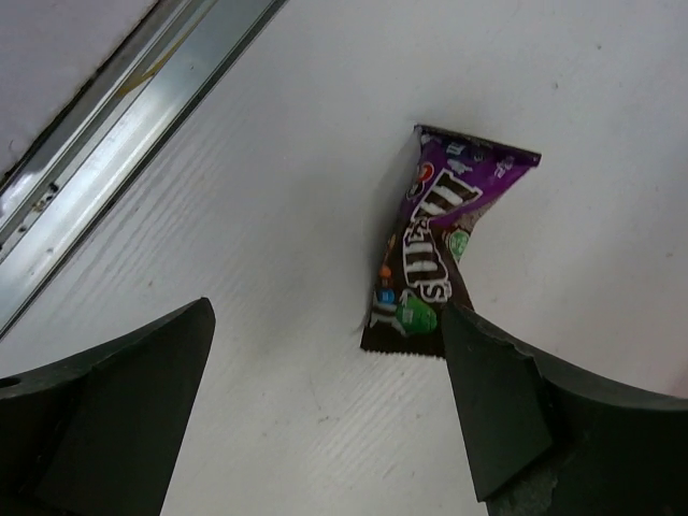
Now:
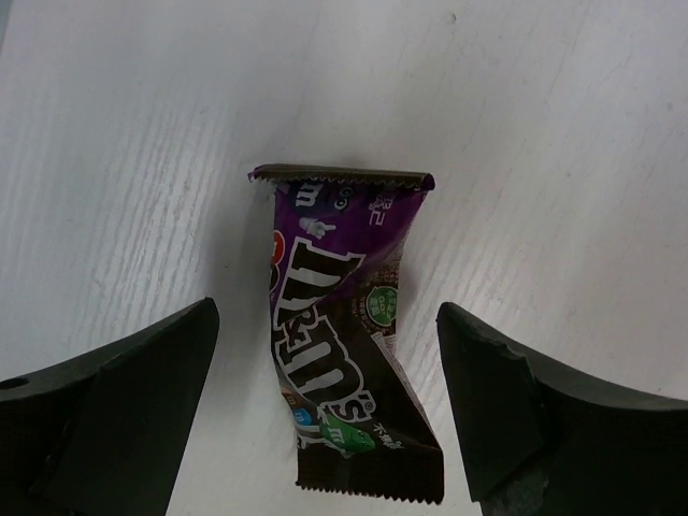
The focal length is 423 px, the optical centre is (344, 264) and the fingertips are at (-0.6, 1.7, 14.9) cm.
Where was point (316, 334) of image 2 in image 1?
[426, 237]
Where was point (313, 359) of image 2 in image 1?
[421, 251]
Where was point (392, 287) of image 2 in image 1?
[467, 234]
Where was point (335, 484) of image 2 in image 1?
[394, 351]
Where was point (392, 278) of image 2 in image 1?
[470, 228]
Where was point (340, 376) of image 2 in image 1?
[434, 267]
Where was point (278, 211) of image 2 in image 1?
[432, 152]
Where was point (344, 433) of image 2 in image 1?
[415, 315]
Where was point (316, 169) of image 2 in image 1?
[464, 135]
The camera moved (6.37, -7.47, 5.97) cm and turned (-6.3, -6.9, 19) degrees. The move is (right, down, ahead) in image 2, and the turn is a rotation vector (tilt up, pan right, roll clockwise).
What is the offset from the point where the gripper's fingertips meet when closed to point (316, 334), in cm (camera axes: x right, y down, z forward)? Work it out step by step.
Match in image 1: (426, 237)
Lens distortion: small
Without the rotation = (426, 237) rotated by (6.3, 6.9, -19) degrees = (459, 154)
Parallax in y = 154 - 334 = -180 px
Pixels from centre = 154 - 264 = -110 px
Depth = (focal length * move down - pixels from centre * move ahead) / parallax = (423 * (-7.47) - (-110) * 5.97) / (-180) = (-3159.81 - (-656.7)) / (-180) = -2503.11 / (-180) = 13.9 cm
Right of the camera = (x - centre x) * depth / focal length = (316 - 344) * 13.9 / 423 = -0.9 cm
Down from the camera = (y - centre y) * depth / focal length = (334 - 264) * 13.9 / 423 = 2.3 cm
Offset = (right, down, depth) - fingertips = (-0.9, 2.3, 13.9) - (-0.6, 1.7, 14.9) = (-0.3, 0.6, -1.0) cm
Between the fingers? yes
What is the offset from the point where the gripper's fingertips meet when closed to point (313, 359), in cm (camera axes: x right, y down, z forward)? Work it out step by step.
Match in image 1: (421, 251)
Lens distortion: small
Without the rotation = (421, 251) rotated by (6.3, 6.9, -19) degrees = (459, 170)
Parallax in y = 170 - 359 = -189 px
Pixels from centre = 170 - 264 = -94 px
Depth = (focal length * move down - pixels from centre * move ahead) / parallax = (423 * (-7.47) - (-94) * 5.97) / (-189) = (-3159.81 - (-561.18)) / (-189) = -2598.63 / (-189) = 13.7 cm
Right of the camera = (x - centre x) * depth / focal length = (313 - 344) * 13.7 / 423 = -1.0 cm
Down from the camera = (y - centre y) * depth / focal length = (359 - 264) * 13.7 / 423 = 3.1 cm
Offset = (right, down, depth) - fingertips = (-1.0, 3.1, 13.7) - (-0.6, 1.7, 14.9) = (-0.4, 1.4, -1.2) cm
Between the fingers? yes
